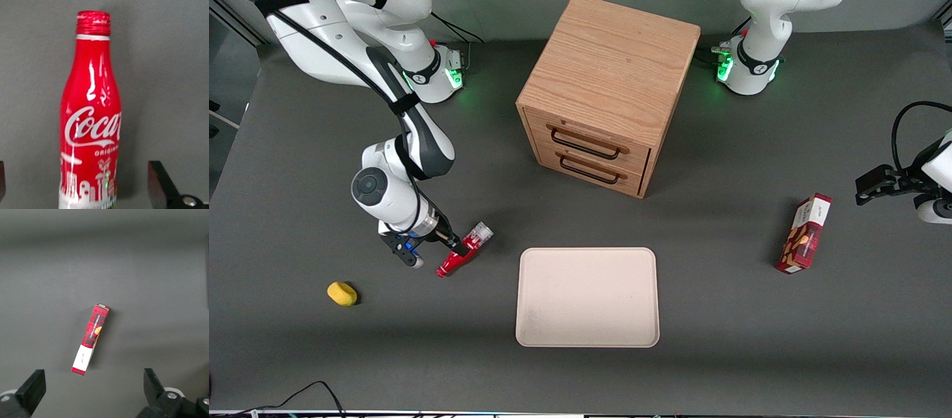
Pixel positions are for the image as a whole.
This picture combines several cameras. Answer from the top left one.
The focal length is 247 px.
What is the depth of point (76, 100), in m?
0.186
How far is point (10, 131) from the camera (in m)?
0.245
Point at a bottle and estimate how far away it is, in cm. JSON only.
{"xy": [92, 120], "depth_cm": 18.2}
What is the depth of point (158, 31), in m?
0.218
